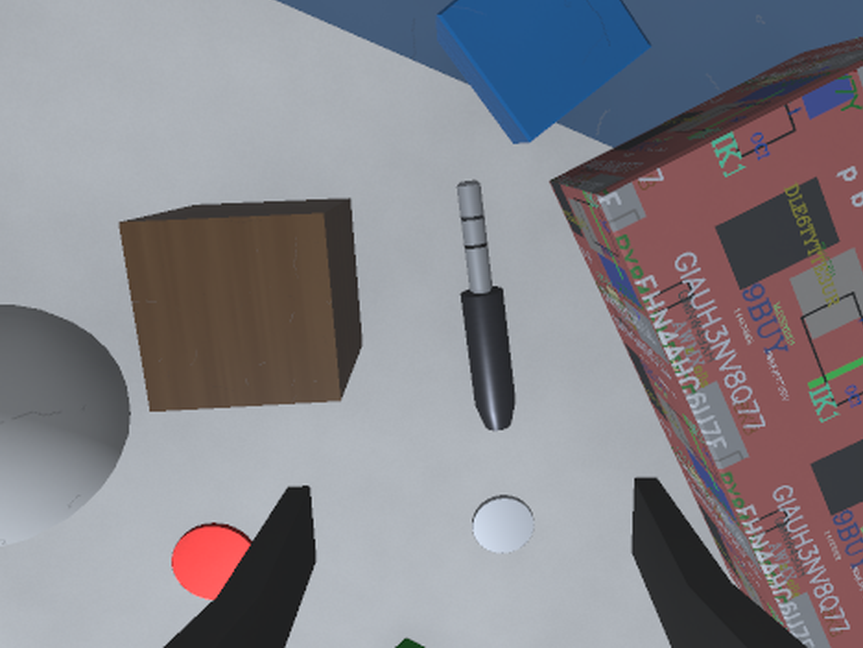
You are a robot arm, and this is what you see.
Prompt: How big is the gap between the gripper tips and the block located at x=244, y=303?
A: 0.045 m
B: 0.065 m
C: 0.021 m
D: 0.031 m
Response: B

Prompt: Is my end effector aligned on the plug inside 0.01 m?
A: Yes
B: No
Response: B

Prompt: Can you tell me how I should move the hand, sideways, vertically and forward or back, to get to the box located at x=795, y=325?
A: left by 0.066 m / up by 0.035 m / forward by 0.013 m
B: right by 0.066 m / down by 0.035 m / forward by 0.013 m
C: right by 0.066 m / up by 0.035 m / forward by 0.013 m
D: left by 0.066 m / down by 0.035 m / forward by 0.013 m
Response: C

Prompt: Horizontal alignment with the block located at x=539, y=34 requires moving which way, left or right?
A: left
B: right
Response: B

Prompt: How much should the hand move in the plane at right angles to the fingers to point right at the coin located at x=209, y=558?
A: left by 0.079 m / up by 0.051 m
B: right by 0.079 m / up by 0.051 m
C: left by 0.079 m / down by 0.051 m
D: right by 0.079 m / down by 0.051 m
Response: C

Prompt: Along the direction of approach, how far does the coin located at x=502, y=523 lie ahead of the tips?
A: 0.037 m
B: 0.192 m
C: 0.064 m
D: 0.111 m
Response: C

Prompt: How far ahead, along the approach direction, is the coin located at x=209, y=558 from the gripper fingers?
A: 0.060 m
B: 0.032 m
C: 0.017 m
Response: A

